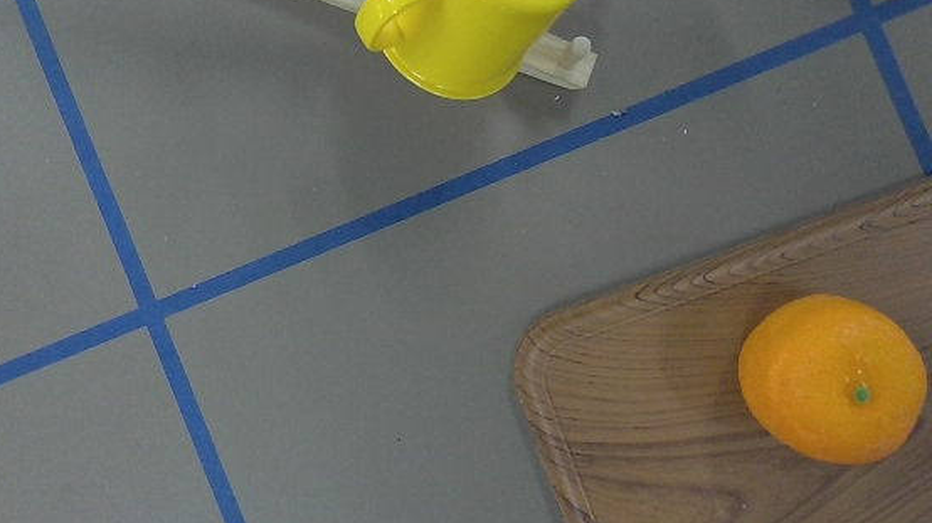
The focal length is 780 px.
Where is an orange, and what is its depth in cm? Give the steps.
Position in the image: (831, 379)
Endpoints: (795, 452), (868, 306)
Size in the image = sqrt((868 - 795)^2 + (452 - 306)^2) = 163 px
Physical size: about 7.2 cm
Depth = focal length * physical size / size in the image = 780 * 7.2 / 163 = 34.5 cm
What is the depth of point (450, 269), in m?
0.404
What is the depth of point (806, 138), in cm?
39.7
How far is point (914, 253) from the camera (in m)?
0.381
